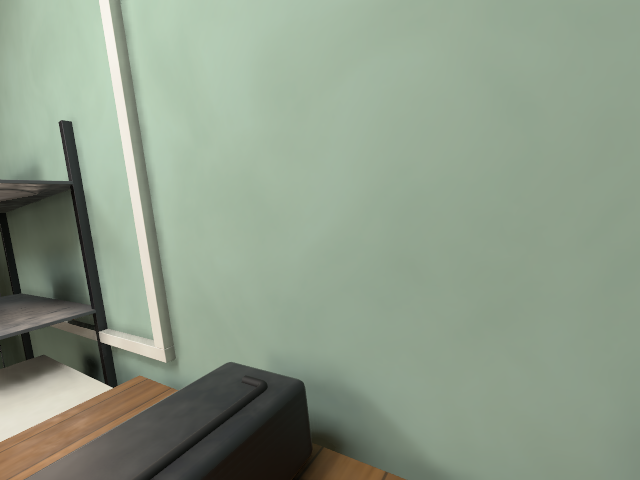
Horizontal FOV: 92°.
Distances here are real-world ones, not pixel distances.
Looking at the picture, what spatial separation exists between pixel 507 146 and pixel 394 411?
451mm

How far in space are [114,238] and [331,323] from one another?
2.759ft

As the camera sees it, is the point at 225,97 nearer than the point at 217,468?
No

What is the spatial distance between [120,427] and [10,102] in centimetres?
172.3

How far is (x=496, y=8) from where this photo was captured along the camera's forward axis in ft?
1.249

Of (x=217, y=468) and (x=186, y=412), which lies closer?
(x=217, y=468)

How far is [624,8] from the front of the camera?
12.66 inches

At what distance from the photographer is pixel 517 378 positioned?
421 millimetres

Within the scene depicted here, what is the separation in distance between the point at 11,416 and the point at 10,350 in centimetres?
177.3

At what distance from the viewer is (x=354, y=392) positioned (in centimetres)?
57.2

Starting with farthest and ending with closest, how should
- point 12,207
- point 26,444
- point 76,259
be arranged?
point 12,207 > point 76,259 > point 26,444

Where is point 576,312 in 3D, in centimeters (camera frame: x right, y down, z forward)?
(31.3, 8.9, 37.7)

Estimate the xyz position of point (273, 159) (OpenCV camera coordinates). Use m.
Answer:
(-0.091, -0.158, 0.605)

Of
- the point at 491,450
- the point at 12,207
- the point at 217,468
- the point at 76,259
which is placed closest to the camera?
the point at 217,468

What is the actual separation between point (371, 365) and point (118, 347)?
928mm

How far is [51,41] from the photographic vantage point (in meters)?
1.083

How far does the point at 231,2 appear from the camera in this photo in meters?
0.611

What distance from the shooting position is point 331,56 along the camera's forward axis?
0.509 metres

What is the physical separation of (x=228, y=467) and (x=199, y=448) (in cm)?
4.3

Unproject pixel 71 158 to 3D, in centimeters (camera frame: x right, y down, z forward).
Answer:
(-86.3, -28.3, 107.1)

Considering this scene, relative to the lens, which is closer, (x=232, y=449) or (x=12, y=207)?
(x=232, y=449)

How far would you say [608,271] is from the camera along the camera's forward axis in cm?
35.6

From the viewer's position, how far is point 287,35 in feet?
1.806
